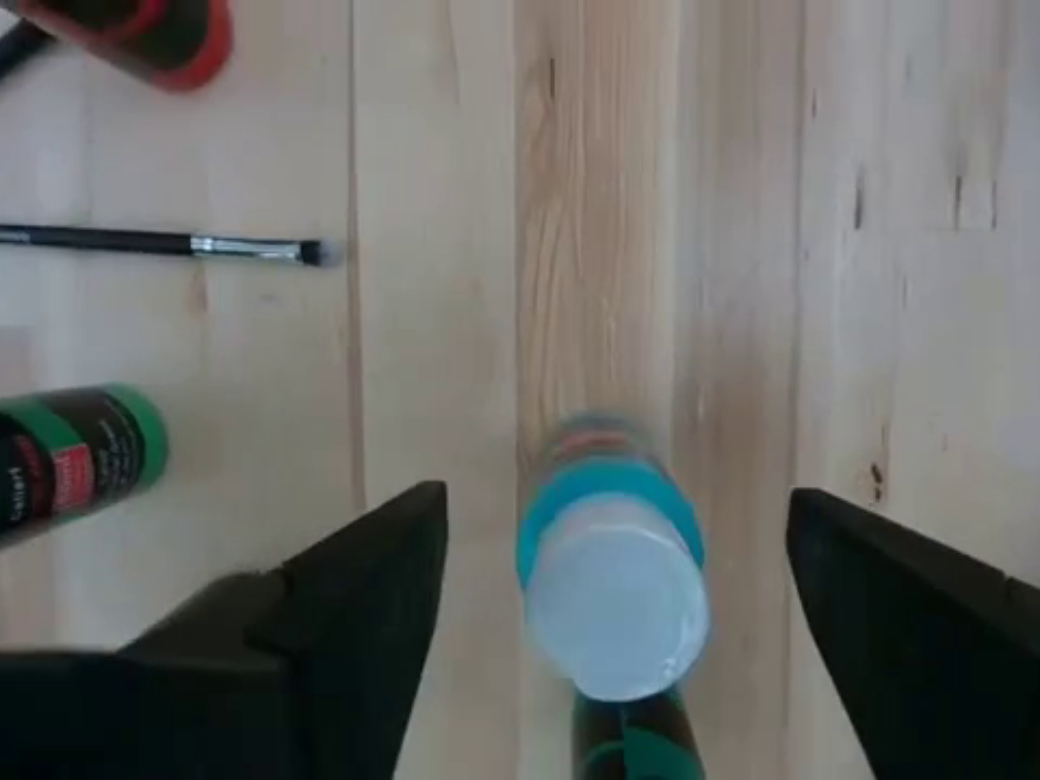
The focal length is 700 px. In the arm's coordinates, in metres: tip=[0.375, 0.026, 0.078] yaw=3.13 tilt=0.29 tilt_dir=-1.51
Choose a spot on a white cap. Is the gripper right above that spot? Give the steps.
White cap: at (607, 575)
Spot straight below the gripper: (622, 512)
Offset right in the image ≈ -0.002 m
Offset up in the image ≈ -0.010 m
Image right, in the arm's axes = (cos(yaw), sin(yaw)) = (cos(3.13), sin(3.13)) = (-1.000, 0.012)
Image up, in the arm's axes = (-sin(yaw), cos(yaw)) = (-0.012, -1.000)
Move = offset right × image right + offset up × image up = -0.002 × (-1.000, 0.012) + (-0.010) × (-0.012, -1.000) = (0.002, 0.010) m
New position = tip + move = (0.375, 0.026) + (0.002, 0.010) = (0.377, 0.036) m
Distance to move = √(0.002² + 0.010²) = 0.010 m
Lined up (within 0.02 m)? 0.010 < 0.02, so yes
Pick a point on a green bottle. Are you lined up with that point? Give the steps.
Green bottle: at (14, 477)
Spot straight below the gripper: (622, 512)
Offset right in the image ≈ -0.125 m
Offset up in the image ≈ -0.002 m
Image right, in the arm's axes = (cos(yaw), sin(yaw)) = (cos(3.13), sin(3.13)) = (-1.000, 0.012)
Image up, in the arm's axes = (-sin(yaw), cos(yaw)) = (-0.012, -1.000)
Move = offset right × image right + offset up × image up = -0.125 × (-1.000, 0.012) + (-0.002) × (-0.012, -1.000) = (0.125, 0.001) m
New position = tip + move = (0.375, 0.026) + (0.125, 0.001) = (0.500, 0.027) m
Distance to move = √(0.125² + 0.001²) = 0.125 m
Lined up (within 0.02 m)? 0.125 ≥ 0.02, so no
